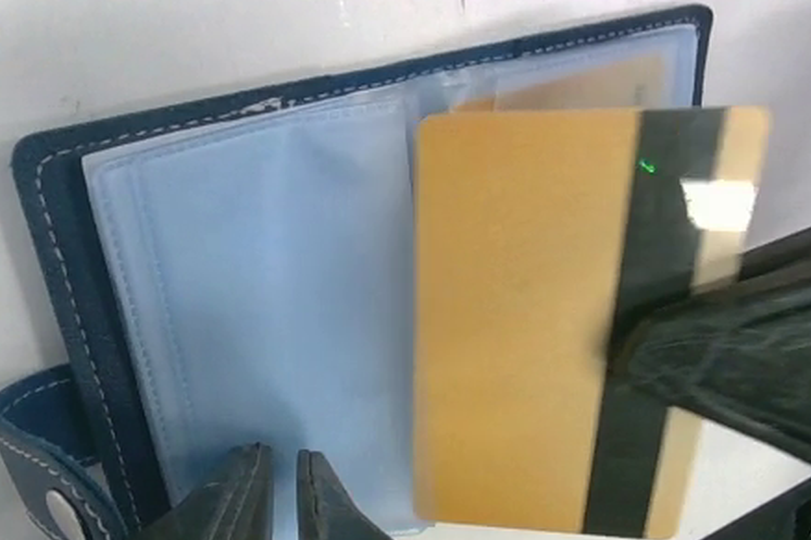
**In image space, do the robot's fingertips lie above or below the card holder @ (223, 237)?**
below

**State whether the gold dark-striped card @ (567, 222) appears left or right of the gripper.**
right

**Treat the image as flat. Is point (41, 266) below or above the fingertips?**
above

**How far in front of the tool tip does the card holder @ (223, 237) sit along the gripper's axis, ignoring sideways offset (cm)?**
2

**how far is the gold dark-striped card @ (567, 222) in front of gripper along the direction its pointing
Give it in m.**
0.02

